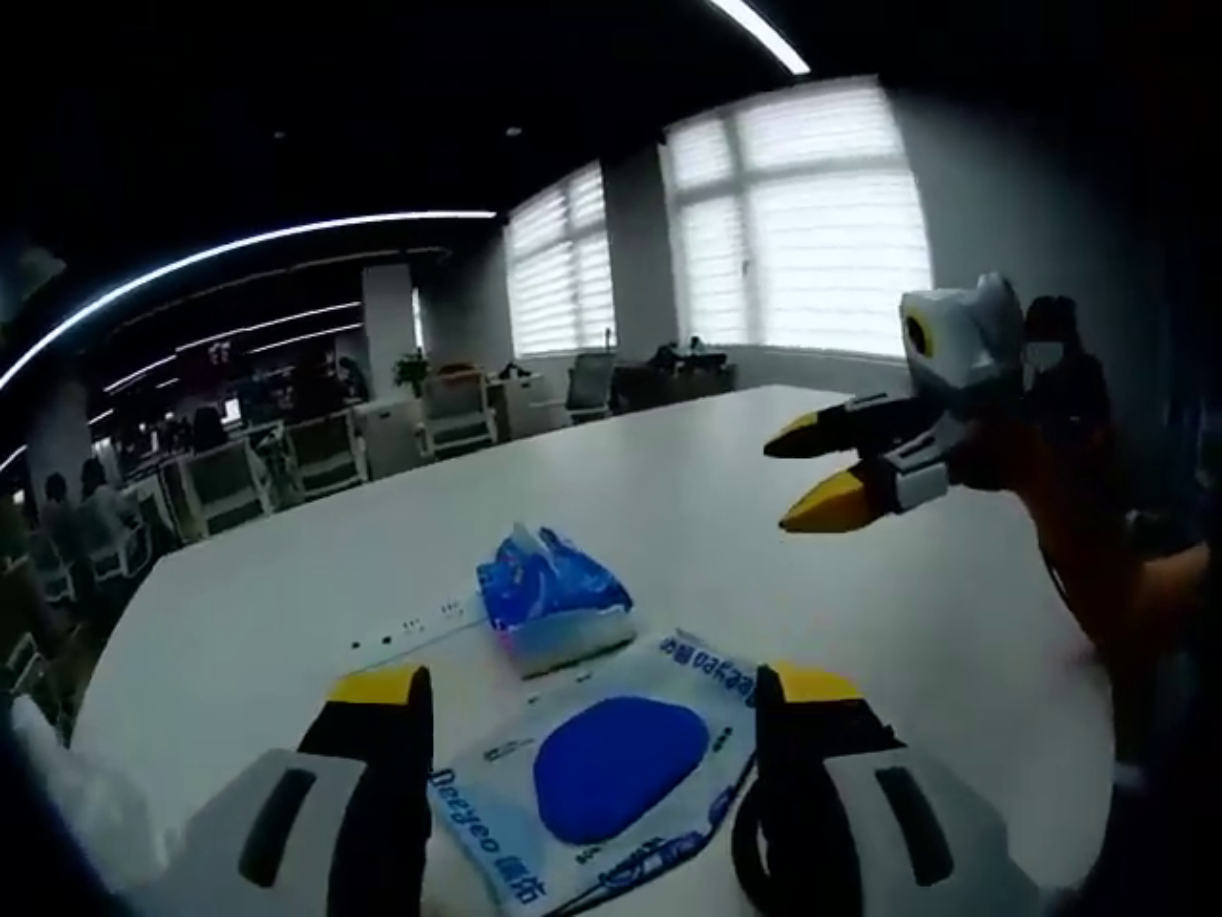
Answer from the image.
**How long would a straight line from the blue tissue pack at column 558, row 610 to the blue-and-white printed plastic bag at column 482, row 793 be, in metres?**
They're about 0.147 m apart.

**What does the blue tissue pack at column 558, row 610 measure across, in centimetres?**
I'd estimate 10.5 cm.

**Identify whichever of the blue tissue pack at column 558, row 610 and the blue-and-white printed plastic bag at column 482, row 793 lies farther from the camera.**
The blue tissue pack lies farther out.

